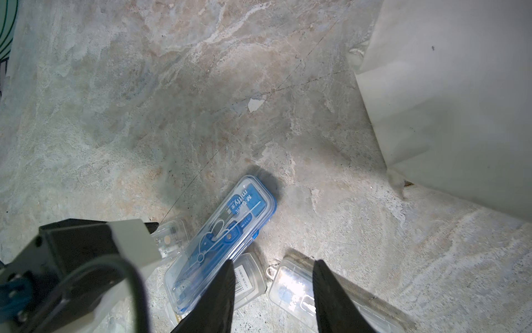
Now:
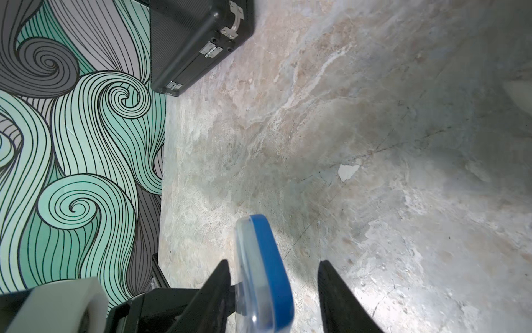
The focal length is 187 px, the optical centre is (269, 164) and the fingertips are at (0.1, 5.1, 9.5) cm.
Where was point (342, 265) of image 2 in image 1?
[242, 180]
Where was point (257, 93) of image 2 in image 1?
[178, 21]
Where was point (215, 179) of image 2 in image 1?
[107, 109]
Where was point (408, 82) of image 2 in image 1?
[303, 42]
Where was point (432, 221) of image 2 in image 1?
[304, 138]
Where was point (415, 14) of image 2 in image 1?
out of view
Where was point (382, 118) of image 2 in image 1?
[284, 65]
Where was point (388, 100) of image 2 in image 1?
[290, 52]
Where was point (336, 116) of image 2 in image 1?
[252, 58]
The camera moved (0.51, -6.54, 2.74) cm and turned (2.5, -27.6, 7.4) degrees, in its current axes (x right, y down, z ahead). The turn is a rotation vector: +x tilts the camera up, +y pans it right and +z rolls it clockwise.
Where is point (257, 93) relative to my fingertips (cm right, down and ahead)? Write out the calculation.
Match in image 1: (178, 21)
Lens distortion: small, but non-square pixels can throw off triangulation
Depth by eye ≈ 26.5 cm
Right of the camera ≈ -1.7 cm
Down from the camera ≈ -9.4 cm
Offset = (right, down, depth) - fingertips = (-1.7, -9.4, 26.5) - (0.1, 5.1, 9.5) = (-1.8, -14.5, 17.0) cm
Between the fingers? no
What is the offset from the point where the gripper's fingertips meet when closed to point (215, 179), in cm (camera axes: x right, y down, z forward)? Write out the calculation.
Match in image 1: (107, 109)
Lens distortion: small, but non-square pixels can throw off triangulation
Depth by eye ≈ 34.1 cm
Right of the camera ≈ -9.8 cm
Down from the camera ≈ 2.5 cm
Offset = (right, down, depth) - fingertips = (-9.8, 2.5, 34.1) - (0.1, 5.1, 9.5) = (-9.9, -2.6, 24.6) cm
Between the fingers? no
